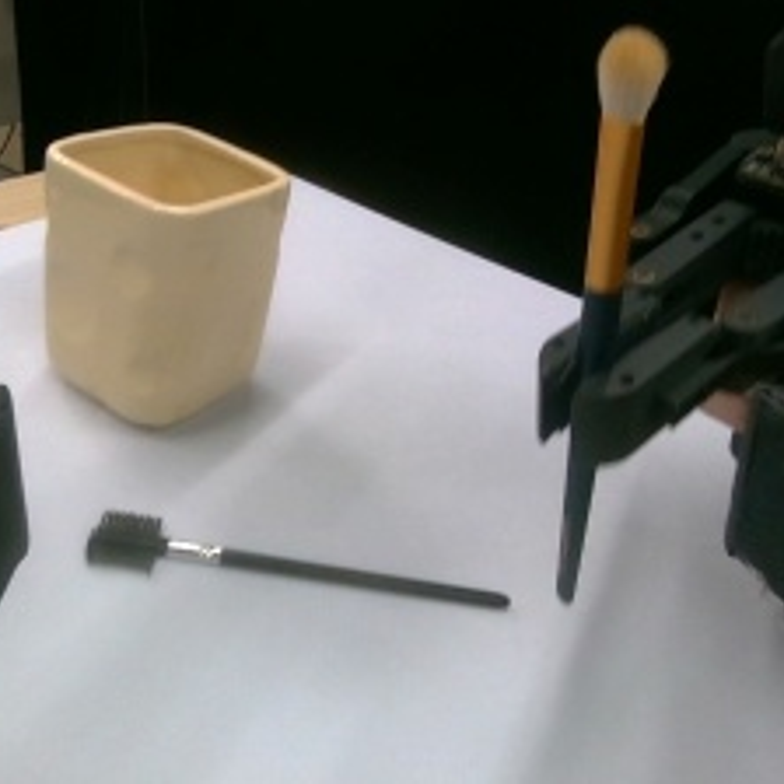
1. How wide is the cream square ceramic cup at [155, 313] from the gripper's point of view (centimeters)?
Looks like 9.7 cm.
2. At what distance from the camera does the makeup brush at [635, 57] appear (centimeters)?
12.7 cm or so.
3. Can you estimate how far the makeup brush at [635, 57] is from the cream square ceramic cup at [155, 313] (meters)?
~0.211 m
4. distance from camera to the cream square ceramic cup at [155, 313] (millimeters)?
That's 302 mm.
